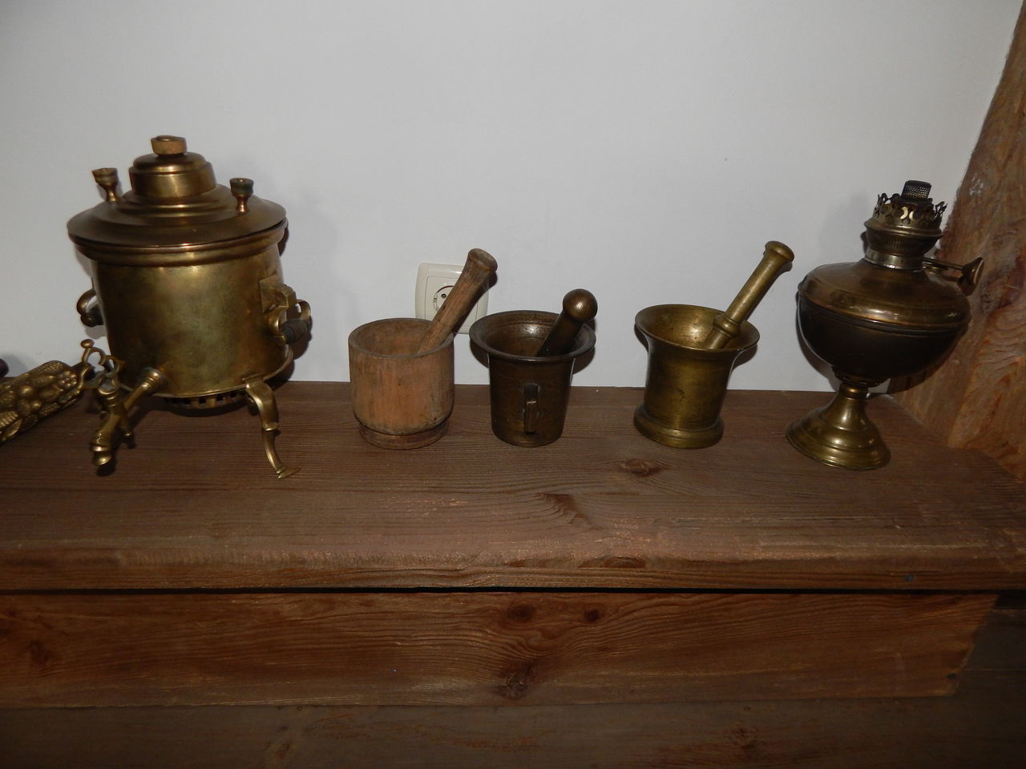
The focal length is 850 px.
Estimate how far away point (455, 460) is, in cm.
86.7
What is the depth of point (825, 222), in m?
0.95
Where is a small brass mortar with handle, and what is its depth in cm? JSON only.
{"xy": [698, 358], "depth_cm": 84.9}
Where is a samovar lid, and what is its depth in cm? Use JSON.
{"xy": [172, 205], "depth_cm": 77.3}
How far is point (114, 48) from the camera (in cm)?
83.4
